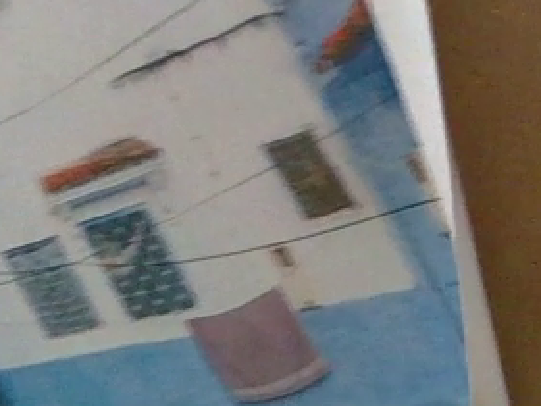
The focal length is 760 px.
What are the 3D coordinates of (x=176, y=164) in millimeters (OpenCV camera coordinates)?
(-16, -7, 131)

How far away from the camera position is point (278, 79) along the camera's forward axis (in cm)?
11.5

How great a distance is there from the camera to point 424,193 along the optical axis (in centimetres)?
10.9

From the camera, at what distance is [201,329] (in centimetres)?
13.9

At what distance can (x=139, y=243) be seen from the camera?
0.460 ft

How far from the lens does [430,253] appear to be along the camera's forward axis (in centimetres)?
11.2

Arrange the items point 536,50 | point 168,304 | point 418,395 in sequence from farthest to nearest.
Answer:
point 168,304, point 418,395, point 536,50

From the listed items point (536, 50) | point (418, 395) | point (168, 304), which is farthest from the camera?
point (168, 304)

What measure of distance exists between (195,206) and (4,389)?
78 millimetres

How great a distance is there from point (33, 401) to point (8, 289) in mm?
28

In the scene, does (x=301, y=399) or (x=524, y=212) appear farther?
(x=301, y=399)

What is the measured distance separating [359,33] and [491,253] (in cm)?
3.6

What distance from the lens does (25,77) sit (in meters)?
0.141

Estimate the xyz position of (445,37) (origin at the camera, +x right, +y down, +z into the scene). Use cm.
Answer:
(2.3, -2.2, 10.1)

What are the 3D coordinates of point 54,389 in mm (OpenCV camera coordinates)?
(-47, 41, 166)

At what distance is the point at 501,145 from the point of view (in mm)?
103

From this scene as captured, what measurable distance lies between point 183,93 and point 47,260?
0.171ft

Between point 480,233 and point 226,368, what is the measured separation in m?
0.055

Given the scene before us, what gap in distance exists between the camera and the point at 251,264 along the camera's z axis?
0.129 meters

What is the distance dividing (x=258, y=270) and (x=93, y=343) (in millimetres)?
47

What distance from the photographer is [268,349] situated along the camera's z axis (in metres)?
0.133

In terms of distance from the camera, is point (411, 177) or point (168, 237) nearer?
point (411, 177)
